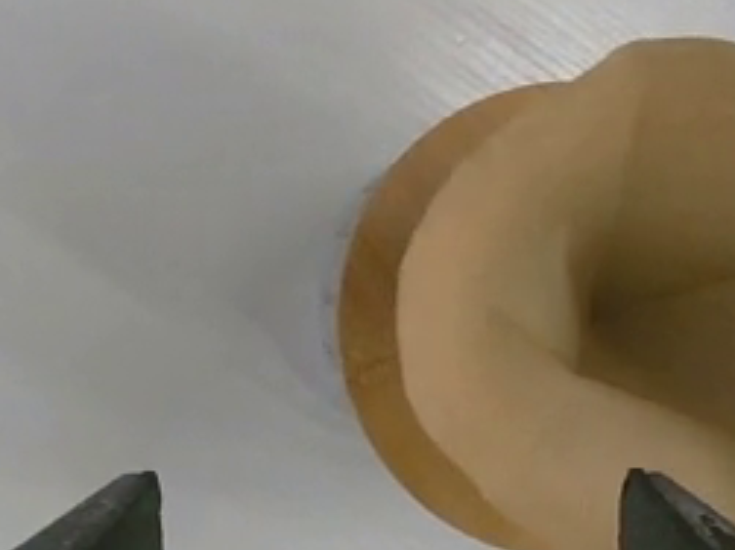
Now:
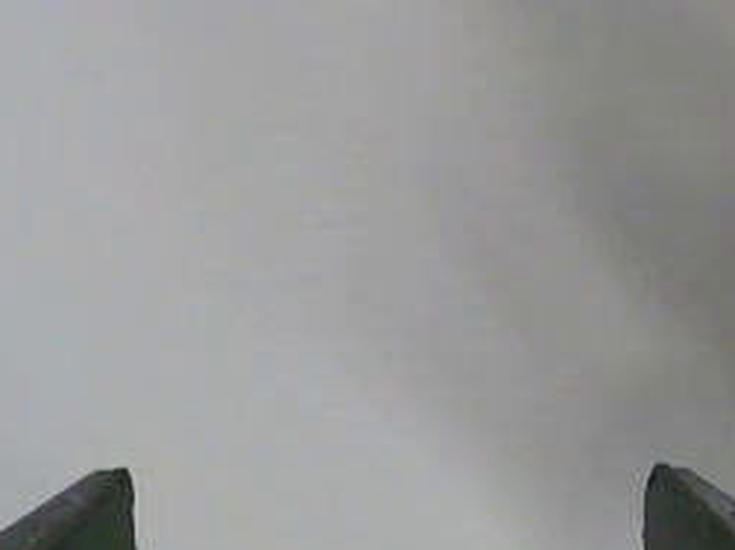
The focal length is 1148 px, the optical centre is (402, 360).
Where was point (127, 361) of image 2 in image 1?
out of view
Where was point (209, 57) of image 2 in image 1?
out of view
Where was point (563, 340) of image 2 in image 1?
[95, 370]
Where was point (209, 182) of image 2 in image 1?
out of view
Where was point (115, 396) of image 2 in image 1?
out of view
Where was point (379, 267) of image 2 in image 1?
out of view
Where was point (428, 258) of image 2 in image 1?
out of view
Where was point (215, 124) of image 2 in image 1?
out of view
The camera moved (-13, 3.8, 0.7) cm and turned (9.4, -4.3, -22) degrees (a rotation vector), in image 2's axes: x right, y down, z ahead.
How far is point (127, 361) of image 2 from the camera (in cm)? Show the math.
Same point in image 1: out of view, so can't triangulate
Estimated depth ≈ 35.9 cm
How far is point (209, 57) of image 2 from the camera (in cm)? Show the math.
Same point in image 1: out of view, so can't triangulate
Estimated depth ≈ 36.9 cm
